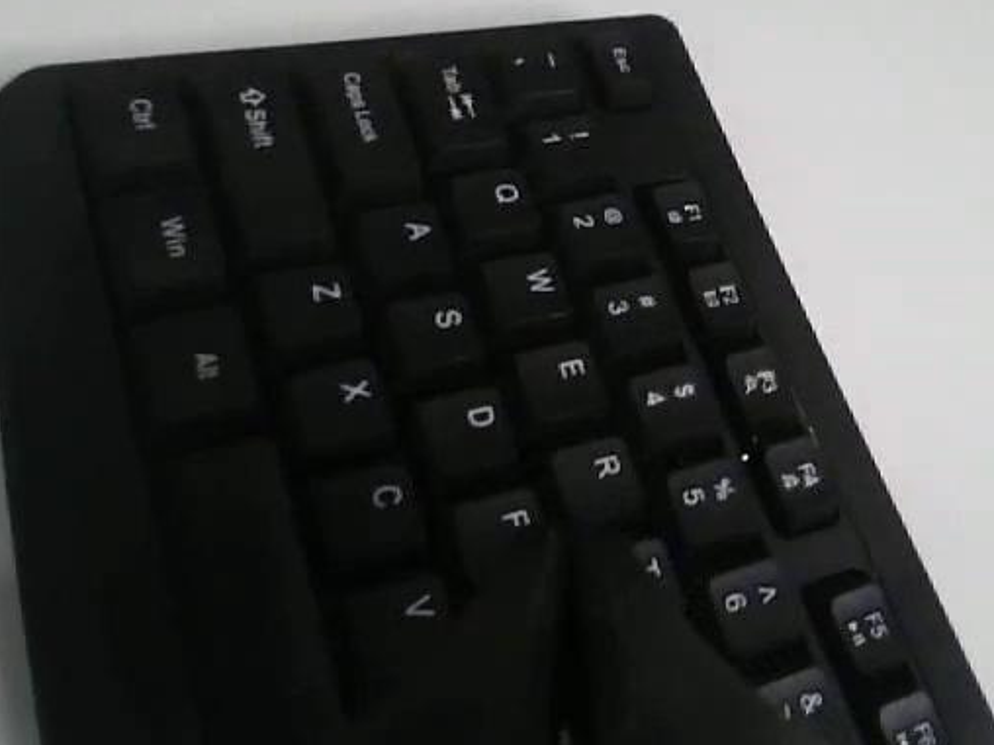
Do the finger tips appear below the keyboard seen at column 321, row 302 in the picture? Yes.
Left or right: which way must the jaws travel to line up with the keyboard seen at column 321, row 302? Left, that's it.
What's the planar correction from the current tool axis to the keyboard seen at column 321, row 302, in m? Go 0.041 m to the left and 0.028 m up.
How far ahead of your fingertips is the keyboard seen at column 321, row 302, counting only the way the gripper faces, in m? 0.057 m more.
